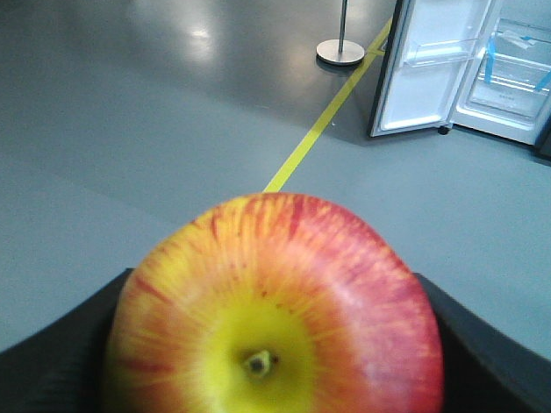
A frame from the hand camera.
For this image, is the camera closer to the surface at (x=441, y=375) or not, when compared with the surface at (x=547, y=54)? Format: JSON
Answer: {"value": true}
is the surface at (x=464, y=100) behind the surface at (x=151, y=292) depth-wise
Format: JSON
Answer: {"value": true}
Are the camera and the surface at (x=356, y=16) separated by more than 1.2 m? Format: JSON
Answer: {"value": true}
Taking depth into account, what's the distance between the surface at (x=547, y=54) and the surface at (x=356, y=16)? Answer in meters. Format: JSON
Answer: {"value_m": 1.38}
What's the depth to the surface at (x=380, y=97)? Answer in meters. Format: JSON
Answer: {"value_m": 1.73}
